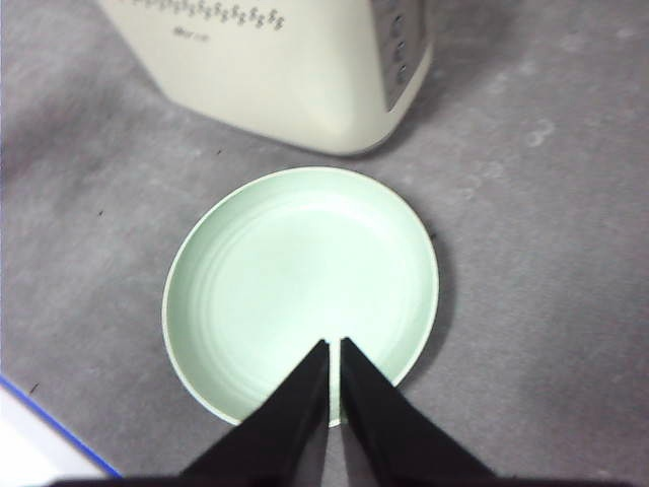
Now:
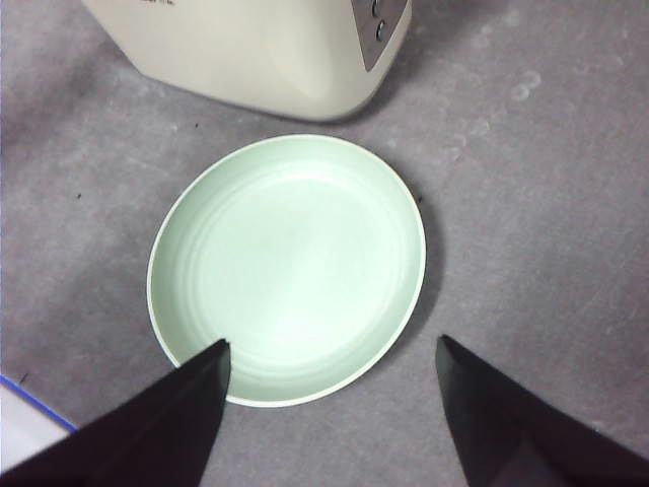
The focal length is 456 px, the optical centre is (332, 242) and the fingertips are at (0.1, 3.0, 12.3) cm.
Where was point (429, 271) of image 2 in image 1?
[440, 308]
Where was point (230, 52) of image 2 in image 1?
[258, 85]
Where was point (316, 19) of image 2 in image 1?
[343, 61]
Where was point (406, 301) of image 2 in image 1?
[416, 337]
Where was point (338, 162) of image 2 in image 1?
[354, 196]
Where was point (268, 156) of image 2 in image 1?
[287, 186]
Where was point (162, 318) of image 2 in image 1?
[175, 337]
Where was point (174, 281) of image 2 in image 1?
[189, 302]
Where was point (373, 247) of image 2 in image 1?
[386, 280]
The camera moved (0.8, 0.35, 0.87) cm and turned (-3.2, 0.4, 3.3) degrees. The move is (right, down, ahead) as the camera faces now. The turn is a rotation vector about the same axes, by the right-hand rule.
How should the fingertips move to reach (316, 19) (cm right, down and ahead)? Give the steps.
In image 1: (343, 61)
Lens distortion: small, but the point shifts too little to triangulate reliably
Depth by eye ≈ 27.7 cm
Right of the camera ≈ -0.9 cm
Down from the camera ≈ -13.4 cm
From the fingertips = (right, down, depth) - fingertips = (-0.9, -13.4, 27.7) - (0.1, 3.0, 12.3) = (-1.0, -16.4, 15.4) cm
Between the fingers? no
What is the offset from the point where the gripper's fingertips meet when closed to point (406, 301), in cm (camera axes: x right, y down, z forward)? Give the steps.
In image 1: (416, 337)
Lens distortion: small
Corrected for the turn = (416, 337) rotated by (3.2, -0.4, -3.3) degrees = (416, 306)
Shift in x = 416 - 406 = 10 px
Pixels from centre = 416 - 332 = 84 px
Depth = (focal length · move right - pixels from centre · move ahead) / shift = (456 · 0.8 - 84 · 0.87) / 10 = (364.8 - 73.08) / 10 = 291.72 / 10 = 29.2 cm
Right of the camera = (x - centre x) · depth / focal length = (406 - 332) · 29.2 / 456 = 4.7 cm
Down from the camera = (y - centre y) · depth / focal length = (301 - 242) · 29.2 / 456 = 3.8 cm
From the fingertips = (right, down, depth) - fingertips = (4.7, 3.8, 29.2) - (0.1, 3.0, 12.3) = (4.6, 0.8, 16.9) cm
Between the fingers? no
